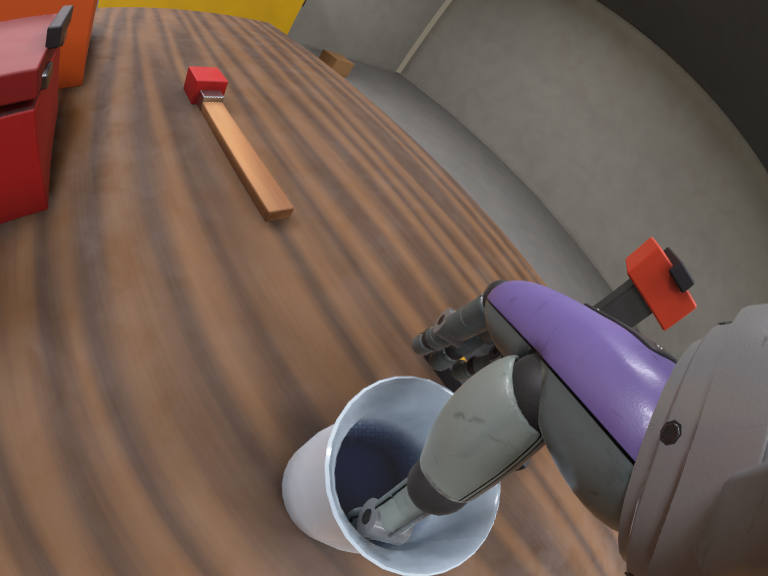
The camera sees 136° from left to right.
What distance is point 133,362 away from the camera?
0.149 m

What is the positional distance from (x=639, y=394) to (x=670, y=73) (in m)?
5.980

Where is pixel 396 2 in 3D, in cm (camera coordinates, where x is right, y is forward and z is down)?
(20.2, 382.1, -462.2)

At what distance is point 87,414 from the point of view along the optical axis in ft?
0.379

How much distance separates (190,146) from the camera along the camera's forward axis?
276 mm

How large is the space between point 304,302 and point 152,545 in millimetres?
198

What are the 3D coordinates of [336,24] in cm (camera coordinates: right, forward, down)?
(-71.3, 371.5, -395.7)

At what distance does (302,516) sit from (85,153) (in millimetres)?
348

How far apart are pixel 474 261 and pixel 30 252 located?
478 mm

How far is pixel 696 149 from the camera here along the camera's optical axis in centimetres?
287.8

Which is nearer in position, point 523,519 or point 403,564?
point 403,564

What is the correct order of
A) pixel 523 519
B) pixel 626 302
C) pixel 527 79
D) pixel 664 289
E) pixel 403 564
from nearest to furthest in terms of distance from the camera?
pixel 403 564
pixel 664 289
pixel 626 302
pixel 523 519
pixel 527 79

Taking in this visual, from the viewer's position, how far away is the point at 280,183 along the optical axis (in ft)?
1.031

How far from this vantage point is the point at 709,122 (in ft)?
8.444

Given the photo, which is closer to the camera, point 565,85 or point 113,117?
point 113,117

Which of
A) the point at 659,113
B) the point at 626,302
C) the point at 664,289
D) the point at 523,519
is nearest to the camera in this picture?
the point at 664,289

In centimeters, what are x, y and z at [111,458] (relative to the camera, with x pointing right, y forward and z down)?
(-14.4, 11.2, 9.0)

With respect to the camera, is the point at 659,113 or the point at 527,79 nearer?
the point at 659,113

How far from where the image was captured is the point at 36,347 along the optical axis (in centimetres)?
11.1

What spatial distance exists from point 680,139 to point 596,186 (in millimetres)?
1687

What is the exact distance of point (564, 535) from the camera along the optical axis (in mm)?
223

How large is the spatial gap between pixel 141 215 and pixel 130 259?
0.046m

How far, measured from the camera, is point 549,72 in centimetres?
400.4
